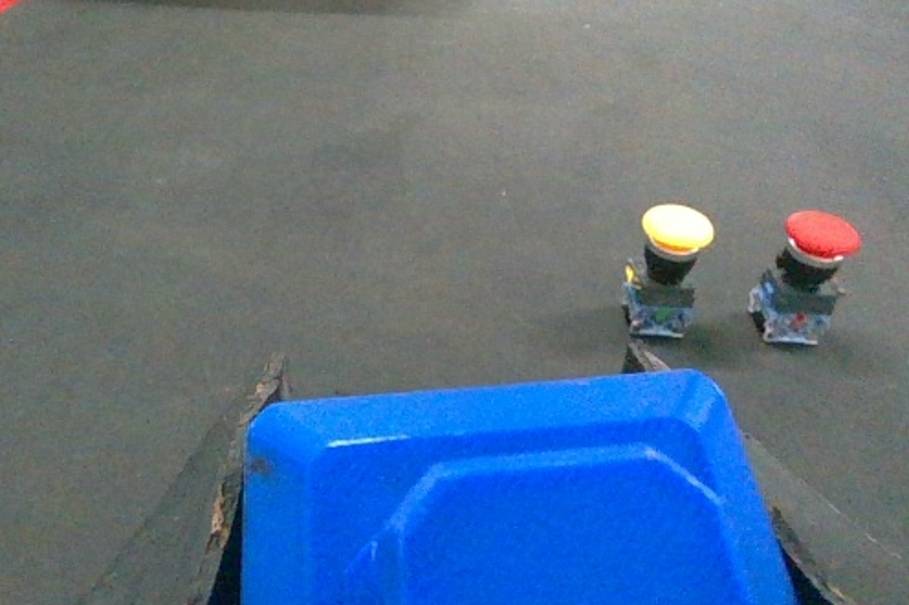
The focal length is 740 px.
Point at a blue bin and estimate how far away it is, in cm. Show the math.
Pixel: (589, 512)
Edges: (246, 507), (763, 507)
Span in the image = 763 - 246 = 517 px
True span ≈ 4.7 cm
Distance from the camera = focal length × true span / span in the image = 740 × 4.7 / 517 = 6.7 cm
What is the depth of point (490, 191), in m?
0.609
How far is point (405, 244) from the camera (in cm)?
54.4
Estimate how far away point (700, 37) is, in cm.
91.9
